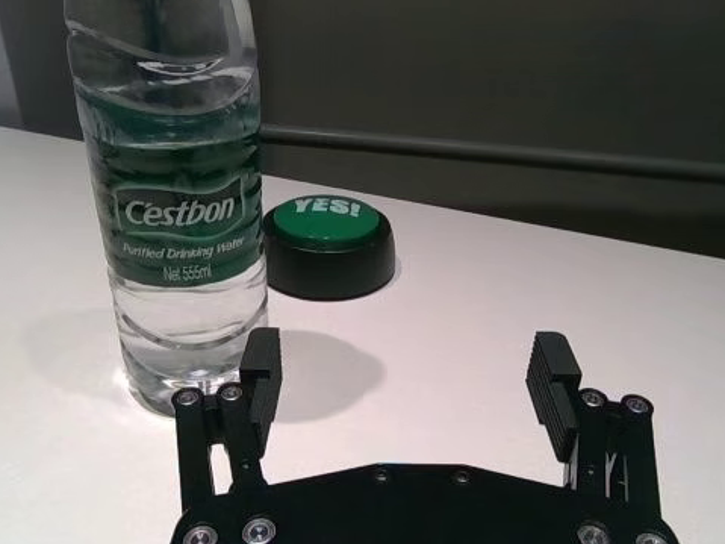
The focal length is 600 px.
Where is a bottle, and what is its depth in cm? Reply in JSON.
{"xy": [174, 176], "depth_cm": 20.3}
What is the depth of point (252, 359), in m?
0.162
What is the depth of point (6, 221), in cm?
41.5
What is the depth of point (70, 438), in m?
0.245
